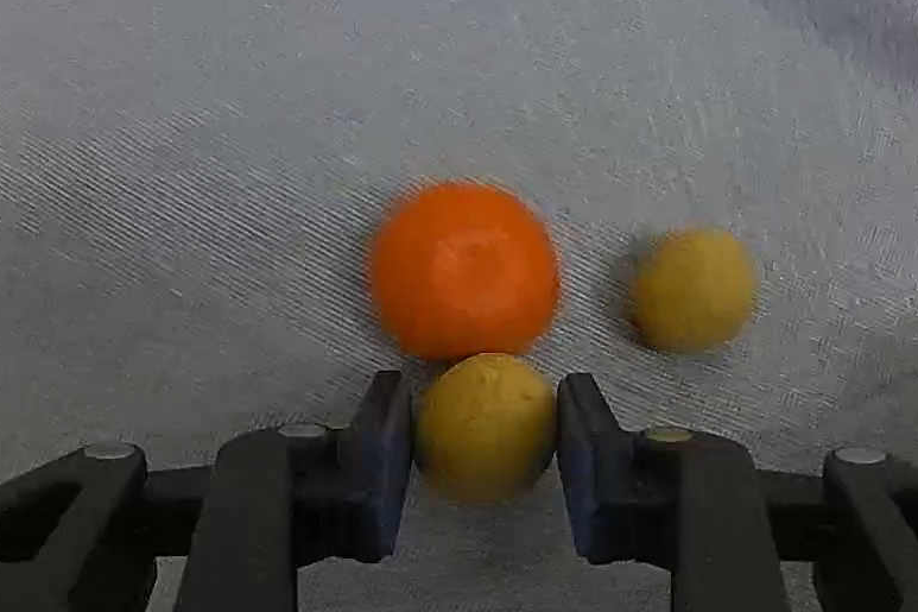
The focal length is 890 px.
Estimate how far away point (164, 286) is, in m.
0.175
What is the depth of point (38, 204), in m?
0.180
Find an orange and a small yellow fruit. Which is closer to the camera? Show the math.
Orange: pixel (462, 269), depth ≈ 16.1 cm
Small yellow fruit: pixel (485, 427), depth ≈ 13.0 cm
Depths: 13.0 < 16.1
Closer: small yellow fruit
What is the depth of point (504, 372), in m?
0.136
